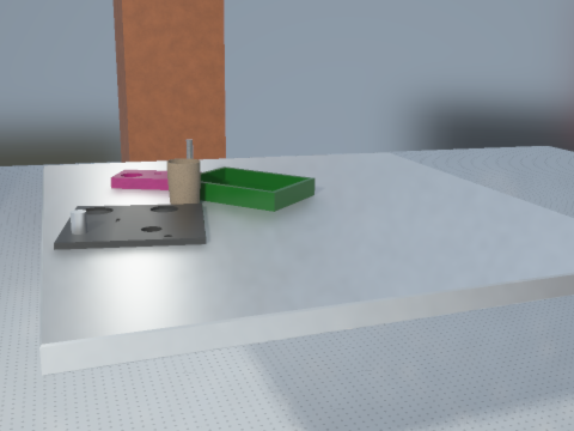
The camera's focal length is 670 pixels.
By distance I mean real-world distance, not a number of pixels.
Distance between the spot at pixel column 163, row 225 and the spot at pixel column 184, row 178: 14.1 centimeters
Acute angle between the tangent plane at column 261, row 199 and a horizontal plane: 90°
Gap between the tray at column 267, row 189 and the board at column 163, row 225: 4.4 centimeters
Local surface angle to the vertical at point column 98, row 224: 90°
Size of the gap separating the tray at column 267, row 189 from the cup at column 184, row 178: 0.9 centimeters
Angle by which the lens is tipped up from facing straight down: 75°
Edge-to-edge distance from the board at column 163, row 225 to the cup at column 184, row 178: 1.0 centimeters
